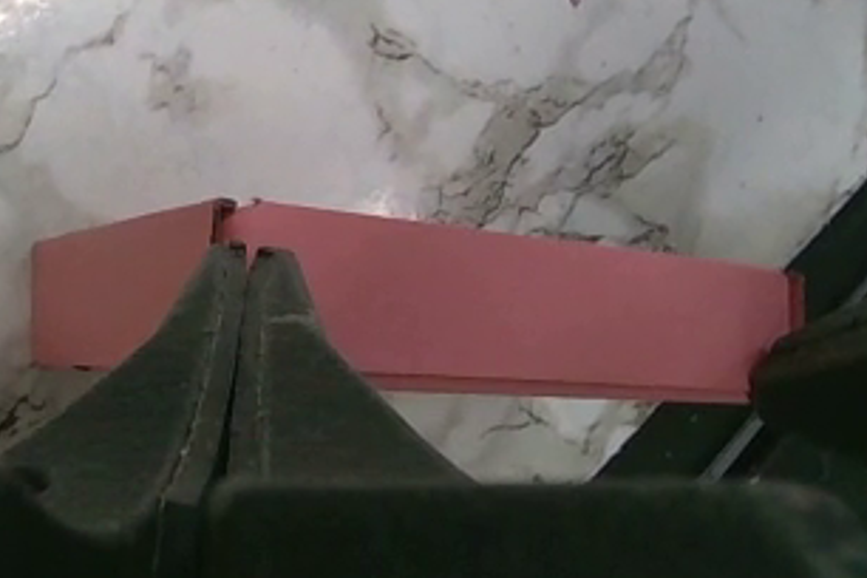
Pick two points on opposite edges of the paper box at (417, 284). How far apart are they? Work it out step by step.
Physical size ≈ 2.5 cm
Endpoints: (411, 388), (422, 221)
Size in the image = √((422 − 411)² + (388 − 221)²) = 167 px
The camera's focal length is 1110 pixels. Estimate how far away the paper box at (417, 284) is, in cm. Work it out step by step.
Distance from the camera = focal length × physical size / size in the image = 1110 × 2.5 / 167 = 16.6 cm
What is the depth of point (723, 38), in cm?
34.6
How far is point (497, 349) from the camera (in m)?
0.17
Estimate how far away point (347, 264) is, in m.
0.16
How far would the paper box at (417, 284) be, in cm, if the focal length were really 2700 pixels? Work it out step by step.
Distance from the camera = focal length × physical size / size in the image = 2700 × 2.5 / 167 = 40.4 cm
